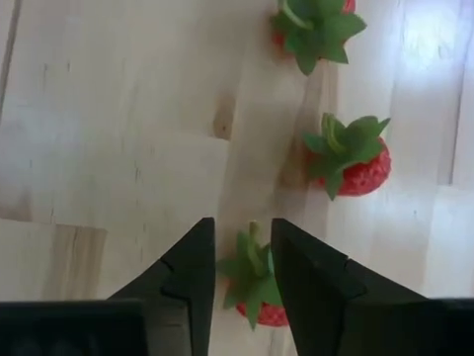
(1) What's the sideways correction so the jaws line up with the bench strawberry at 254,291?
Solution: right 0.2 cm
